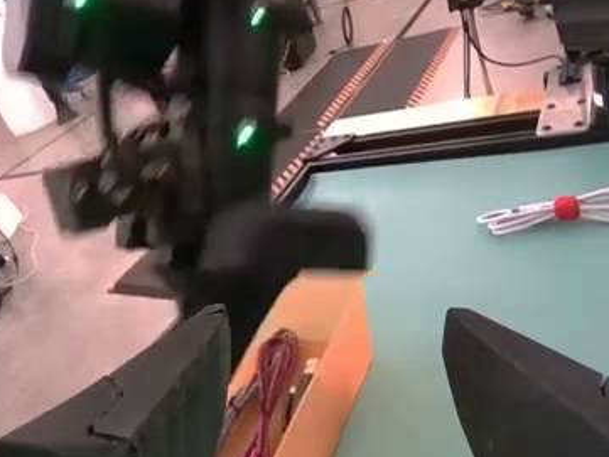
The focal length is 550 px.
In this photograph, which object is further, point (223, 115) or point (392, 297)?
point (392, 297)

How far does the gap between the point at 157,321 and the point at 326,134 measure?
1.538m

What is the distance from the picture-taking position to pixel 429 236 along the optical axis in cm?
52.4

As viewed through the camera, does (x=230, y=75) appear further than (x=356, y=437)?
No

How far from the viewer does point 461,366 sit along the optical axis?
99 millimetres

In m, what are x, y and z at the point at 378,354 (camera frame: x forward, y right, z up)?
(0.425, 0.057, -0.098)

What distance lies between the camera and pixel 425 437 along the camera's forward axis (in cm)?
35.2

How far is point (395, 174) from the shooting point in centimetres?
64.3

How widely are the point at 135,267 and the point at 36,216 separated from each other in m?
1.464

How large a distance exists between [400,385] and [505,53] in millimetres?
3000

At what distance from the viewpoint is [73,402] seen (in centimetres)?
6.6

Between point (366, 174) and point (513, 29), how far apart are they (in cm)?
305.3

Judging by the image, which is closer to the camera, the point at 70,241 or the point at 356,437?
the point at 356,437

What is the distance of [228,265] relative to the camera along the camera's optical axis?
0.736 ft

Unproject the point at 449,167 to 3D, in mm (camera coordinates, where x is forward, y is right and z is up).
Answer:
(611, 161, 67)

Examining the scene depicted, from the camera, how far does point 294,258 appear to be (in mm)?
225

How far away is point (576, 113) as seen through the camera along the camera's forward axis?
582 millimetres

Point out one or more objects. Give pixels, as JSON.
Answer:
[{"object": "white cable", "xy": [562, 208]}]
